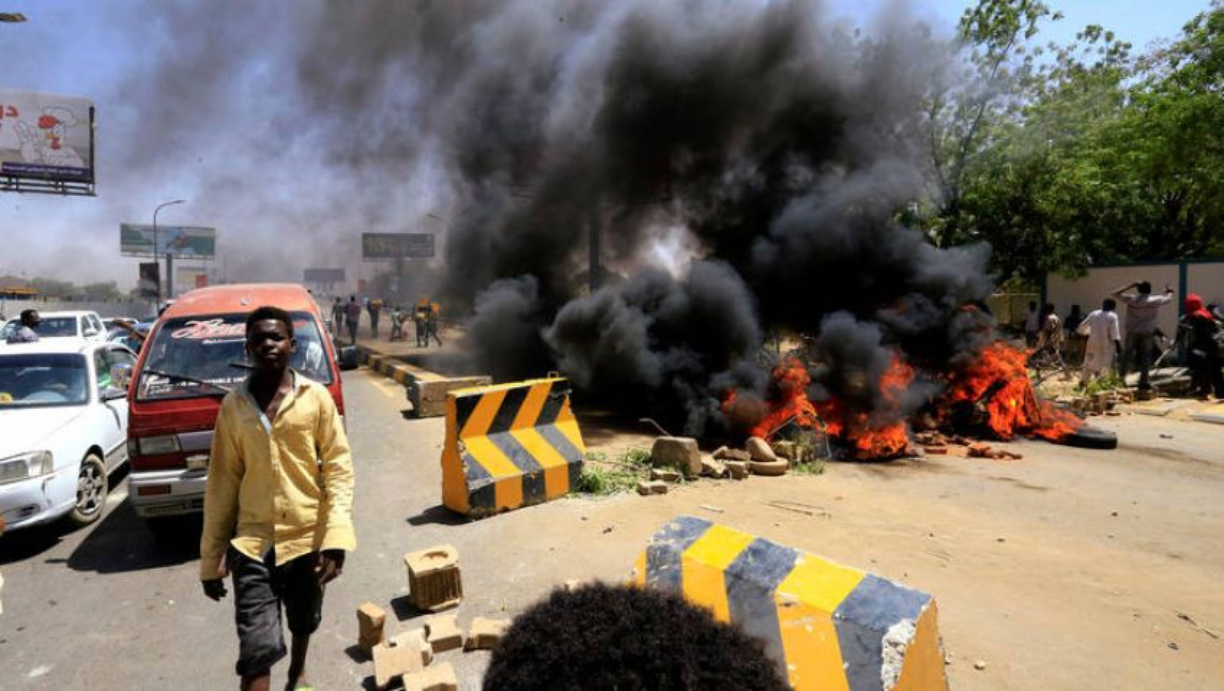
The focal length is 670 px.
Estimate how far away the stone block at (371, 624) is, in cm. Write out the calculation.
Edge pixels: (370, 602), (370, 654)
True span: about 25.7 cm
Span in the image = 654 - 602 = 52 px
Distance = focal length * true span / span in the image = 670 * 25.7 / 52 = 331.1 cm
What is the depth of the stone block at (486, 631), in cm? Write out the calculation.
Edge pixels: (464, 649), (509, 621)
True span: about 25.9 cm
Span in the image = sqrt((509 - 464)^2 + (649 - 621)^2) = 53 px
Distance = focal length * true span / span in the image = 670 * 25.9 / 53 = 327.4 cm
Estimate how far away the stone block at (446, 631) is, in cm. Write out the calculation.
Edge pixels: (425, 633), (462, 633)
True span: about 18.3 cm
Span in the image = 462 - 425 = 37 px
Distance = focal length * true span / span in the image = 670 * 18.3 / 37 = 331.4 cm
